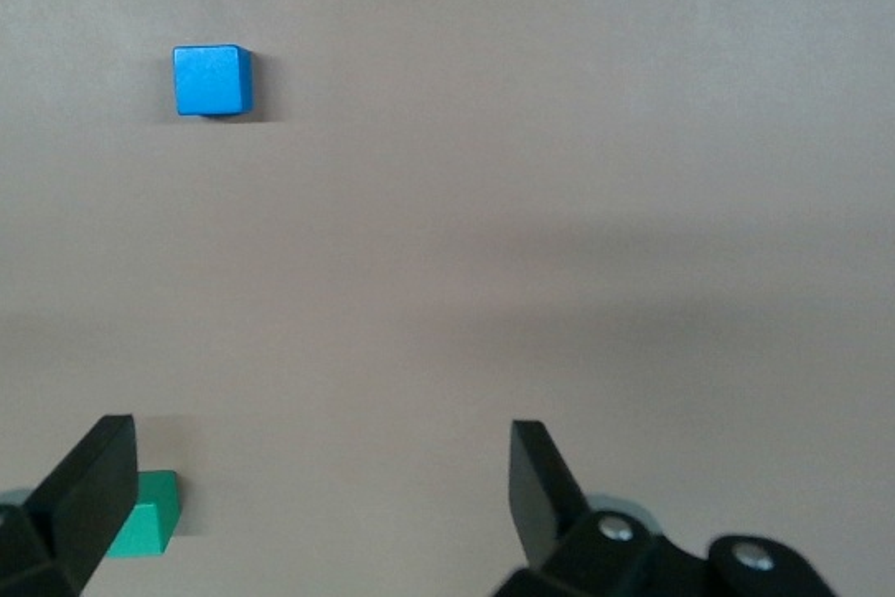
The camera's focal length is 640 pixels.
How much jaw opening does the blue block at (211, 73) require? ~54 millimetres
